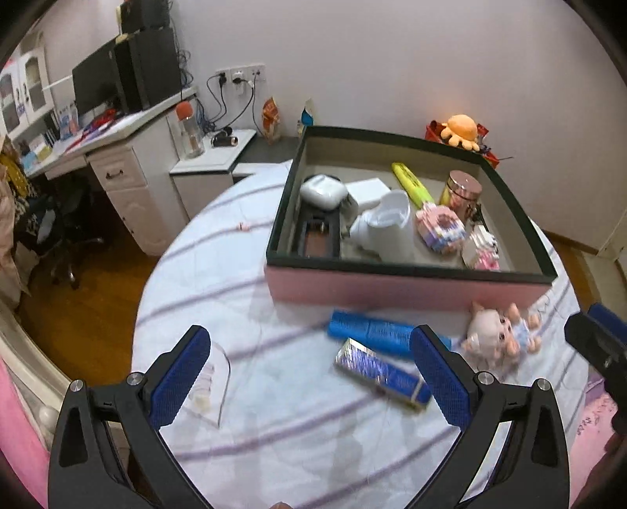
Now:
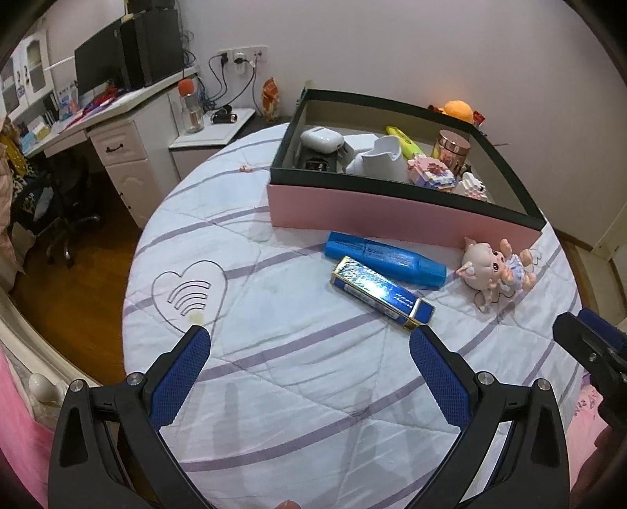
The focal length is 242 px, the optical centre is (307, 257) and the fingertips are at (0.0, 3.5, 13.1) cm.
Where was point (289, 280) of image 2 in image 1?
[292, 363]
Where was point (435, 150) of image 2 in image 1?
[445, 194]
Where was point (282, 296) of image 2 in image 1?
[285, 381]
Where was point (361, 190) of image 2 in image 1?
[364, 271]
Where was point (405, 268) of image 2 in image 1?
[408, 347]
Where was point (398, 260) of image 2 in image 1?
[401, 340]
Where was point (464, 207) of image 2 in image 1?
[474, 280]
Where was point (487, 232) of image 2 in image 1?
[496, 295]
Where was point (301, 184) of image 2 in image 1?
[300, 267]
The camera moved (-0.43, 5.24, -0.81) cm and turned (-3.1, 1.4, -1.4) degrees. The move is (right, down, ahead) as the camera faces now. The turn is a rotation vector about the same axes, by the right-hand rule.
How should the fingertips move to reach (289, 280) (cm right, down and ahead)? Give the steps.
Match in image 1: (292, 363)
Lens distortion: too large to triangulate
Estimated depth: about 17.7 cm
Right of the camera = (x - centre x) * depth / focal length = (289 - 307) * 17.7 / 242 = -1.3 cm
Down from the camera = (y - centre y) * depth / focal length = (280 - 257) * 17.7 / 242 = 1.7 cm
From the fingertips = (right, down, depth) - fingertips = (-1.3, 1.7, 17.7) - (0.0, 3.5, 13.1) = (-1.3, -1.8, 4.6) cm
Between the fingers? no
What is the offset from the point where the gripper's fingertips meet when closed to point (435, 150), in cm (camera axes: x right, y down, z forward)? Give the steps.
Match in image 1: (445, 194)
Lens distortion: too large to triangulate
Estimated depth: about 25.4 cm
Right of the camera: about 16.3 cm
Down from the camera: about -13.6 cm
From the fingertips = (right, down, depth) - fingertips = (16.3, -13.6, 25.4) - (0.0, 3.5, 13.1) = (16.3, -17.1, 12.3) cm
Between the fingers? no
